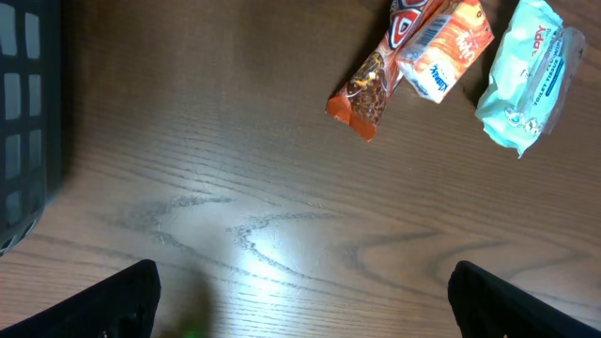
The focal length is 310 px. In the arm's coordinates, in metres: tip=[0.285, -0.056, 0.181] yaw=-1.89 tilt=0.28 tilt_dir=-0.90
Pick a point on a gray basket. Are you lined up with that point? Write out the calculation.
Gray basket: at (30, 17)
Going straight down, the gripper lands at: (268, 161)
Offset right in the image ≈ -0.151 m
Offset up in the image ≈ 0.106 m
Image right, in the arm's axes = (cos(yaw), sin(yaw)) = (cos(-1.89), sin(-1.89)) = (-0.314, -0.949)
Image up, in the arm's axes = (-sin(yaw), cos(yaw)) = (0.949, -0.314)
Move = offset right * image right + offset up * image up = -0.151 * (-0.314, -0.949) + 0.106 * (0.949, -0.314) = (0.148, 0.110) m
Target = tip + move = (0.285, -0.056) + (0.148, 0.110) = (0.433, 0.054) m
Length of the move = sqrt(0.148^2 + 0.110^2) = 0.184 m
Lined up (within 0.02 m)? 0.184 >= 0.02, so no
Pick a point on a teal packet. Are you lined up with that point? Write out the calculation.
Teal packet: at (541, 50)
Going straight down, the gripper lands at: (268, 161)
Offset right in the image ≈ 0.226 m
Offset up in the image ≈ 0.098 m
Image right, in the arm's axes = (cos(yaw), sin(yaw)) = (cos(-1.89), sin(-1.89)) = (-0.314, -0.949)
Image up, in the arm's axes = (-sin(yaw), cos(yaw)) = (0.949, -0.314)
Move = offset right * image right + offset up * image up = 0.226 * (-0.314, -0.949) + 0.098 * (0.949, -0.314) = (0.022, -0.245) m
Target = tip + move = (0.285, -0.056) + (0.022, -0.245) = (0.307, -0.301) m
Length of the move = sqrt(0.022^2 + (-0.245)^2) = 0.246 m
Lined up (within 0.02 m)? 0.246 >= 0.02, so no
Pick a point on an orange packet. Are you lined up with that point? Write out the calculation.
Orange packet: at (358, 103)
Going straight down, the gripper lands at: (268, 161)
Offset right in the image ≈ 0.072 m
Offset up in the image ≈ 0.052 m
Image right, in the arm's axes = (cos(yaw), sin(yaw)) = (cos(-1.89), sin(-1.89)) = (-0.314, -0.949)
Image up, in the arm's axes = (-sin(yaw), cos(yaw)) = (0.949, -0.314)
Move = offset right * image right + offset up * image up = 0.072 * (-0.314, -0.949) + 0.052 * (0.949, -0.314) = (0.027, -0.085) m
Target = tip + move = (0.285, -0.056) + (0.027, -0.085) = (0.312, -0.141) m
Length of the move = sqrt(0.027^2 + (-0.085)^2) = 0.089 m
Lined up (within 0.02 m)? 0.089 >= 0.02, so no
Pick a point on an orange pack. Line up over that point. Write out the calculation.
Orange pack: at (447, 45)
Going straight down, the gripper lands at: (268, 161)
Offset right in the image ≈ 0.136 m
Offset up in the image ≈ 0.098 m
Image right, in the arm's axes = (cos(yaw), sin(yaw)) = (cos(-1.89), sin(-1.89)) = (-0.314, -0.949)
Image up, in the arm's axes = (-sin(yaw), cos(yaw)) = (0.949, -0.314)
Move = offset right * image right + offset up * image up = 0.136 * (-0.314, -0.949) + 0.098 * (0.949, -0.314) = (0.050, -0.160) m
Target = tip + move = (0.285, -0.056) + (0.050, -0.160) = (0.335, -0.216) m
Length of the move = sqrt(0.050^2 + (-0.160)^2) = 0.168 m
Lined up before the move (within 0.02 m)? 0.168 >= 0.02, so no
